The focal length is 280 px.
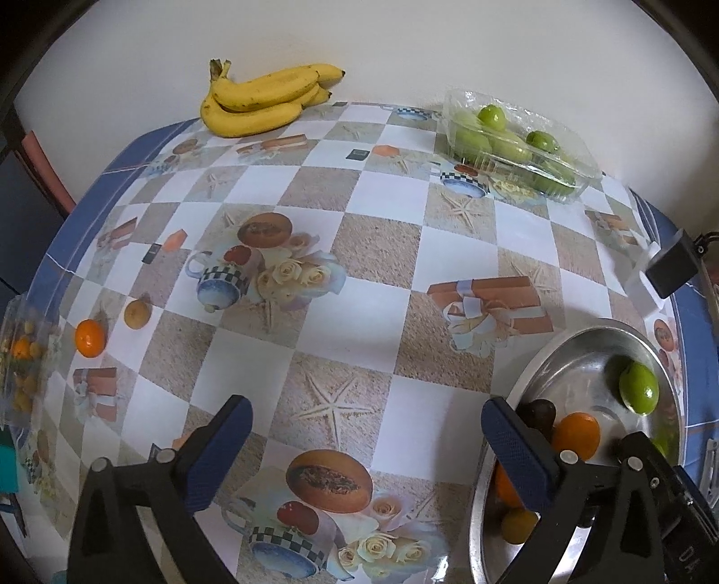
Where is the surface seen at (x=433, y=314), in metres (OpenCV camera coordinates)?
(0.048, -0.001, 0.187)

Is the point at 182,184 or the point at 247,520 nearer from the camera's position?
the point at 247,520

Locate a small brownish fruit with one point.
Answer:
(137, 313)

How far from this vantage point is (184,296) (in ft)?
0.657

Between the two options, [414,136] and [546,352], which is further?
[414,136]

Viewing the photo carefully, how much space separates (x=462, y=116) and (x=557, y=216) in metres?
0.155

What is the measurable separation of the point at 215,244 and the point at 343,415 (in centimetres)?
18.7

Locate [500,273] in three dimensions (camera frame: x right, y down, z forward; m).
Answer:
(0.109, -0.034, 0.200)

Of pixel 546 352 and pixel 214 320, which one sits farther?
pixel 214 320

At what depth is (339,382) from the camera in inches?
6.74

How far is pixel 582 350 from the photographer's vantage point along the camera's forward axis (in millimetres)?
156

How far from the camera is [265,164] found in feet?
0.870

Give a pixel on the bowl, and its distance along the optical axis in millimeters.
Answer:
[539, 360], 140 millimeters

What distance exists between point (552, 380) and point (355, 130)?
342 mm

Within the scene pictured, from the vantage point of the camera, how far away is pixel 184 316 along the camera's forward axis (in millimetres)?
192

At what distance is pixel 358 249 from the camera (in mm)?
210

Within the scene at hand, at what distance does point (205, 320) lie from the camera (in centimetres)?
19.1

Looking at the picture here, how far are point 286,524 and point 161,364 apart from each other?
0.153 metres

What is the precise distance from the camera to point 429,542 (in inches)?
4.95
